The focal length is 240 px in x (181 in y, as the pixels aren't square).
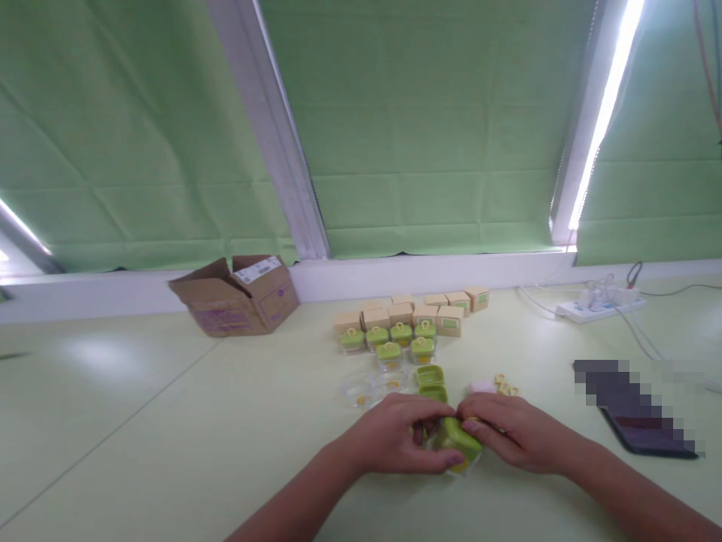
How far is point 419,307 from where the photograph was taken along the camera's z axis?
0.54 meters

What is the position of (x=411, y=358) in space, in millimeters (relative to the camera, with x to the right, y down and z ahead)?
(90, 210, 433)

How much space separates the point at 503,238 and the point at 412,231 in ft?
0.98

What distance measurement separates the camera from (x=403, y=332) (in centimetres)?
48.7

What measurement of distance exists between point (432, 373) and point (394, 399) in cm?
14.4

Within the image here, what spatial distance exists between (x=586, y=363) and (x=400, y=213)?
2.127 ft

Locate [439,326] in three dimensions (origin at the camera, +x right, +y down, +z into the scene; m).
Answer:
(0.163, 0.154, 0.489)

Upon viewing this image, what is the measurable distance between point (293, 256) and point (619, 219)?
0.97 m

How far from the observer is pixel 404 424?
23.5cm

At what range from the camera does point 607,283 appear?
443 mm

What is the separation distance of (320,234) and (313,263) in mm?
116

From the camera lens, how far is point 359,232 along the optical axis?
2.578 ft

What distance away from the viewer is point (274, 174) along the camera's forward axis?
702 millimetres

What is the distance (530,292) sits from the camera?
23.54 inches

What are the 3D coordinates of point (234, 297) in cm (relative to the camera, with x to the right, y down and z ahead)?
(-24.9, 7.4, 58.8)

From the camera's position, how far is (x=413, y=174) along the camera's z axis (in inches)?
27.01

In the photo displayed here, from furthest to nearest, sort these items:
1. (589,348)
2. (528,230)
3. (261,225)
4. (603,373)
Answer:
(261,225)
(528,230)
(589,348)
(603,373)

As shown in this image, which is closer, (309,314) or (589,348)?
(589,348)

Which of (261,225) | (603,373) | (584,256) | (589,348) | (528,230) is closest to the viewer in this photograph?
(603,373)

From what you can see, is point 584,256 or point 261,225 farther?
point 261,225

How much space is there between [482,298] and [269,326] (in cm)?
52.3

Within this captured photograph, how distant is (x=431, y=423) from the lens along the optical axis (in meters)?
0.27
